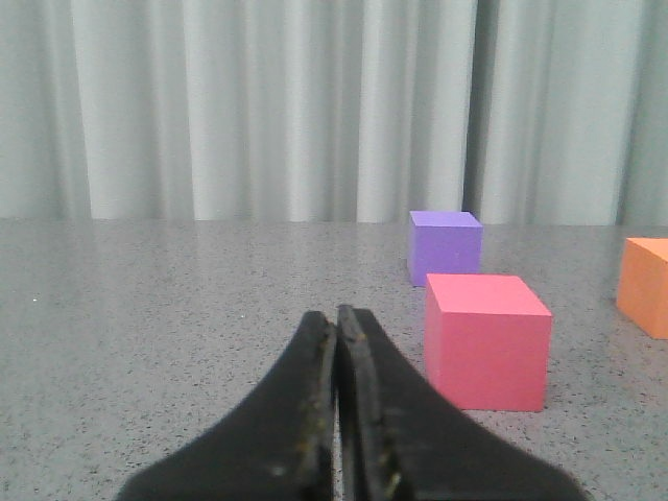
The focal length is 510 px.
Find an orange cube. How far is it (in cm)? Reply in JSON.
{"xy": [643, 277], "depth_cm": 39.4}
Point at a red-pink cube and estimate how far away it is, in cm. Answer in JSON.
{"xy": [487, 326], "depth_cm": 27.8}
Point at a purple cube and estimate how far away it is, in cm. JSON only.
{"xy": [446, 239], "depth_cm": 46.6}
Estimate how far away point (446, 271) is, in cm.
47.5
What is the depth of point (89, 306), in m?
0.432
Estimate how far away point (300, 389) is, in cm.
8.2
